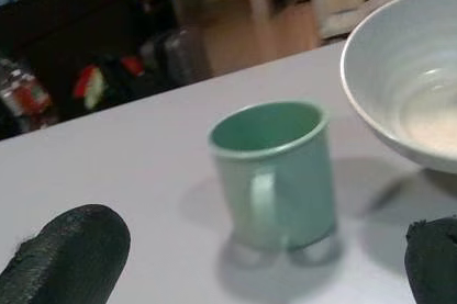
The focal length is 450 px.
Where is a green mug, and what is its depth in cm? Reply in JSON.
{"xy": [283, 152], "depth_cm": 26.0}
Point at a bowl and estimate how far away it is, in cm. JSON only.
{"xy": [449, 78], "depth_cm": 33.1}
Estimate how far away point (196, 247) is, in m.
0.336
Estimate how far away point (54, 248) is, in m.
0.074
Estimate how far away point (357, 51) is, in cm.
30.9
